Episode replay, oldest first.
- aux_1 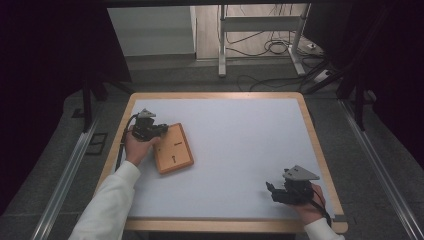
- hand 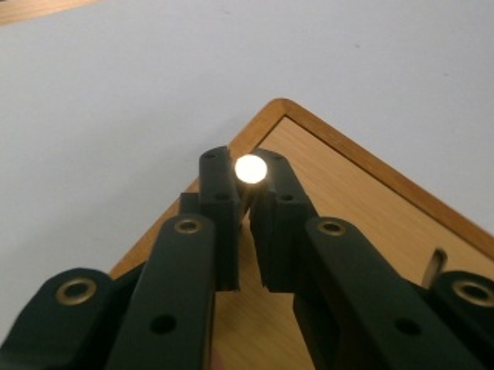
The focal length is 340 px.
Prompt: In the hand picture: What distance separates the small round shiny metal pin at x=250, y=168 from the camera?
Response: about 105 millimeters

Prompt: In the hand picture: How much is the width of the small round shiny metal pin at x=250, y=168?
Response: about 10 millimeters

